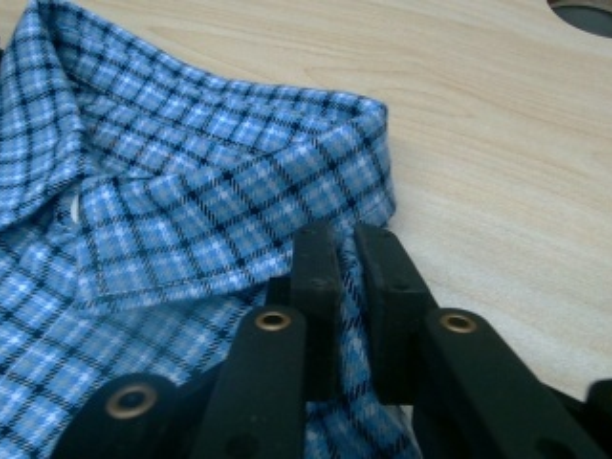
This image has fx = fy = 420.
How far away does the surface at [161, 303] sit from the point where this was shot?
The depth is 10.2 cm.
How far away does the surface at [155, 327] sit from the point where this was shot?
The depth is 9.8 cm.
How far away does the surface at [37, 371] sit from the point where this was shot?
The depth is 10.2 cm.
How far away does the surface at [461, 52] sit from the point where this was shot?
The depth is 15.9 cm.
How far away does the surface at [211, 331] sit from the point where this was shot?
The depth is 9.1 cm.
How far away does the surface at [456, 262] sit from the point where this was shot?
The depth is 11.7 cm.
